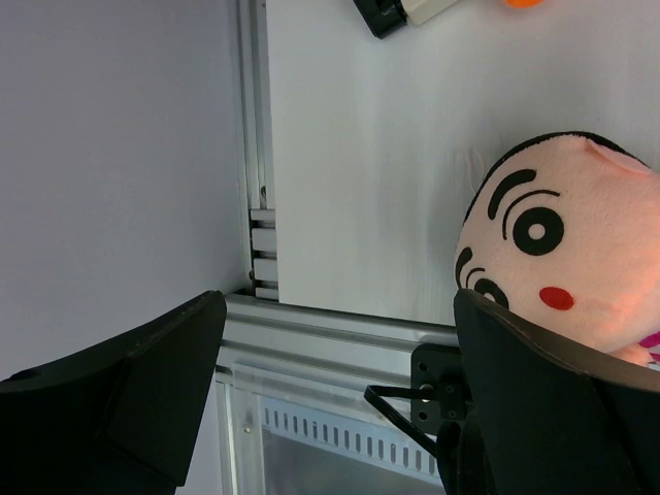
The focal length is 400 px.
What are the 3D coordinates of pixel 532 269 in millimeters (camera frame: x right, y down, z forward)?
(91, 10, 185)

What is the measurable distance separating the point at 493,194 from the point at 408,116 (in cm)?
11.6

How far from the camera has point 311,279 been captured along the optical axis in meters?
0.35

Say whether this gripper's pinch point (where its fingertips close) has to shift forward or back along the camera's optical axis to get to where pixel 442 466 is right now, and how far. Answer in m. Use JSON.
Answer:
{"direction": "forward", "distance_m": 0.041}

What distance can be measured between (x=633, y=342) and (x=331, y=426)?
25.4cm

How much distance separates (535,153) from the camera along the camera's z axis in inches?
7.45

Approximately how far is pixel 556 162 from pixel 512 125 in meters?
0.09

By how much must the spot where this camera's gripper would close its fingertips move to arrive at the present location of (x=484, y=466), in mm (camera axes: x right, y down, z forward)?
(63, 74, 21)

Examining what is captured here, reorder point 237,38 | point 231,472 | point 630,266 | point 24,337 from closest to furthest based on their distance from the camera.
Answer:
point 630,266, point 24,337, point 237,38, point 231,472

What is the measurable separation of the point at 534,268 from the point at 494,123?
124 millimetres

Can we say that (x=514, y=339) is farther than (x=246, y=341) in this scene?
No

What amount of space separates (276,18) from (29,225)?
0.24m

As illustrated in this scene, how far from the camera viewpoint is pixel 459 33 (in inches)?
10.54

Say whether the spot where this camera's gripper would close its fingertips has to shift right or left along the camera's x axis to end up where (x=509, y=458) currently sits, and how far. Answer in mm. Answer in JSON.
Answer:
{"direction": "right", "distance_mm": 43}

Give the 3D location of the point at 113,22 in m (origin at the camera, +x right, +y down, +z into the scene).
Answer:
(-0.169, -0.172, 0.304)

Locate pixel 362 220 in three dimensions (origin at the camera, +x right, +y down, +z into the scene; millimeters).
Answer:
(22, -22, 322)

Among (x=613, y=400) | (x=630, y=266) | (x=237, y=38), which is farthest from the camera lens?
(x=237, y=38)

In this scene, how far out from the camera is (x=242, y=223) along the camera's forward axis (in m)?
0.41

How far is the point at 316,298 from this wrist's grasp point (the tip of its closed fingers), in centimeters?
20.7

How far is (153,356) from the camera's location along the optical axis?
0.310 feet

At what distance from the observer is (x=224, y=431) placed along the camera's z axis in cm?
42.4

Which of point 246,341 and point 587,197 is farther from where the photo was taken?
point 246,341

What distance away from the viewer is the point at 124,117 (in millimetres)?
316

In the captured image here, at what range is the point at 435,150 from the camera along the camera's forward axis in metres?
0.29

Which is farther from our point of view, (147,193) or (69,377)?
(147,193)

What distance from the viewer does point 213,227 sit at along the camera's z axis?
40.4cm

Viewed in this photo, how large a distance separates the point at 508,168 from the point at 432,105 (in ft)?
0.35
